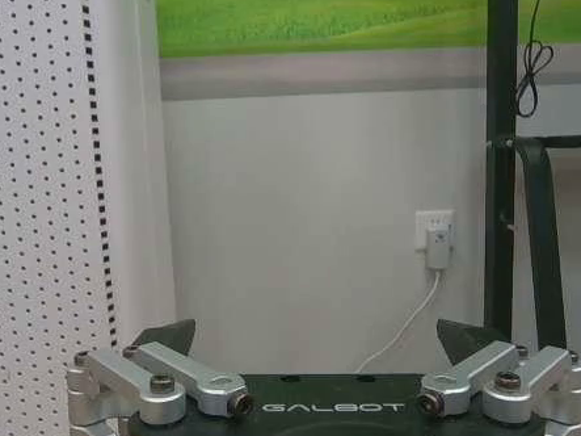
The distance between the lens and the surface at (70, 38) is 21 inches.
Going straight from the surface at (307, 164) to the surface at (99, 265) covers 24 inches.
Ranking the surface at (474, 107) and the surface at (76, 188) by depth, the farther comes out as the surface at (474, 107).
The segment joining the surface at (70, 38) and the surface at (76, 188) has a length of 6 inches.
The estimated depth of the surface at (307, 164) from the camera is 43 inches.
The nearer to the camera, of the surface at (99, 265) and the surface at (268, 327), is the surface at (99, 265).
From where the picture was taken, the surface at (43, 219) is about 22 inches away.
